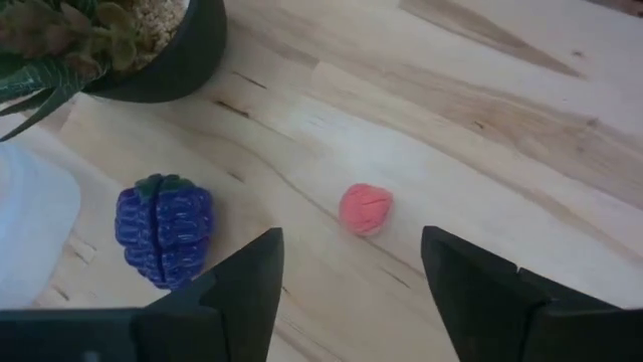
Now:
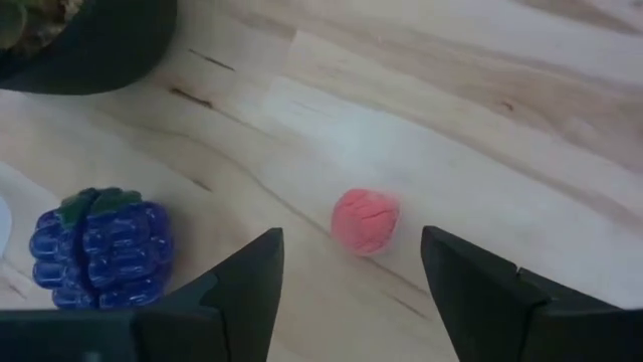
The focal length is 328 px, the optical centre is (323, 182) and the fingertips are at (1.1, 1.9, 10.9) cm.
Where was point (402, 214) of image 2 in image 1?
[394, 203]
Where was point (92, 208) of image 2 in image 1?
[162, 187]
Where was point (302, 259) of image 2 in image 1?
[314, 238]
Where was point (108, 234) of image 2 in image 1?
[171, 208]
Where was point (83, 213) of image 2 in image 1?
[156, 190]
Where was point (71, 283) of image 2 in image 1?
[144, 241]
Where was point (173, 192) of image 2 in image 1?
[213, 182]
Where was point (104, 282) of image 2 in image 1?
[167, 243]
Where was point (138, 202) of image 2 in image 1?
[192, 186]
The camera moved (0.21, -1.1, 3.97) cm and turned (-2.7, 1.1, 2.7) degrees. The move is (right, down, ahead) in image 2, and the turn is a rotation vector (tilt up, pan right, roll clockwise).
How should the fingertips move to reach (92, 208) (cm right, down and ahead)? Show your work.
In image 1: (162, 187)
Lens distortion: small
Without the rotation = (162, 187) rotated by (2.7, -1.1, -2.7) degrees = (154, 179)
Disparity in x = 154 − 92 = 62 px
Pixels from centre = 154 − 323 = -169 px
Depth = (focal length × move right − pixels from centre × move ahead) ÷ disparity = (328 × 0.21 − (-169) × 3.97) ÷ 62 = (68.88 − (-670.93)) ÷ 62 = 739.81 ÷ 62 = 11.9 cm
Right of the camera = (x − centre x) × depth ÷ focal length = (92 − 323) × 11.9 ÷ 328 = -8.4 cm
Down from the camera = (y − centre y) × depth ÷ focal length = (208 − 182) × 11.9 ÷ 328 = 0.9 cm
Offset = (right, down, depth) − fingertips = (-8.4, 0.9, 11.9) − (1.1, 1.9, 10.9) = (-9.5, -1.0, 1.0) cm
If I closed now, would that point be between the fingertips? no
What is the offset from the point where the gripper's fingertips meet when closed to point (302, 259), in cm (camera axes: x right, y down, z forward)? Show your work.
In image 1: (314, 238)
Lens distortion: small
Without the rotation = (314, 238) rotated by (2.7, -1.1, -2.7) degrees = (310, 223)
Disparity in y = 223 − 259 = -36 px
Pixels from centre = 223 − 182 = 41 px
Depth = (focal length × move down − pixels from centre × move ahead) ÷ disparity = (328 × (-1.1) − 41 × 3.97) ÷ (-36) = (-360.8 − 162.77) ÷ (-36) = -523.57 ÷ (-36) = 14.5 cm
Right of the camera = (x − centre x) × depth ÷ focal length = (302 − 323) × 14.5 ÷ 328 = -0.9 cm
Down from the camera = (y − centre y) × depth ÷ focal length = (259 − 182) × 14.5 ÷ 328 = 3.4 cm
Offset = (right, down, depth) − fingertips = (-0.9, 3.4, 14.5) − (1.1, 1.9, 10.9) = (-2.0, 1.5, 3.6) cm
If I closed now, would that point be between the fingertips? no
